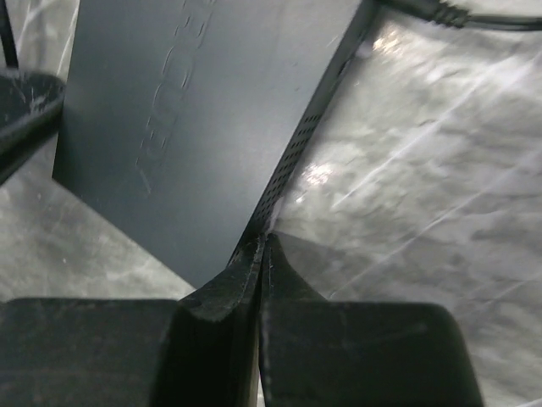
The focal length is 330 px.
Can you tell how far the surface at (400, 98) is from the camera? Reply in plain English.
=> That's 11.6 cm.
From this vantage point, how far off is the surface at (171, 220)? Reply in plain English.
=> Approximately 13.8 cm.
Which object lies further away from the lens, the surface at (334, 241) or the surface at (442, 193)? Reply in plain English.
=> The surface at (334, 241) sits farther back.
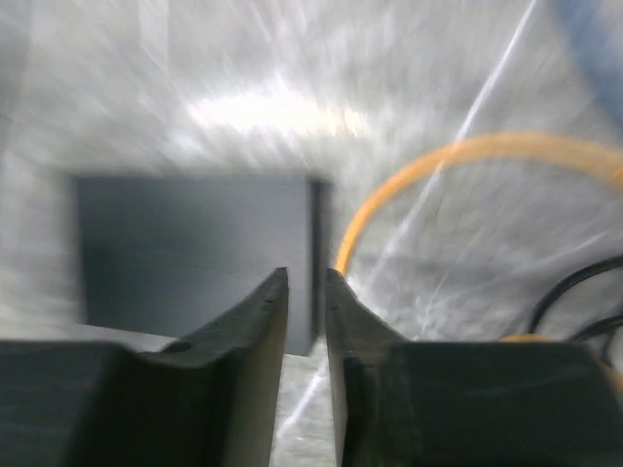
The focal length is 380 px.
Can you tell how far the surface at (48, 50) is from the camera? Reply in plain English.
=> That's 25.1 cm.
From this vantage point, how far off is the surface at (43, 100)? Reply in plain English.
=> Approximately 25.9 cm.
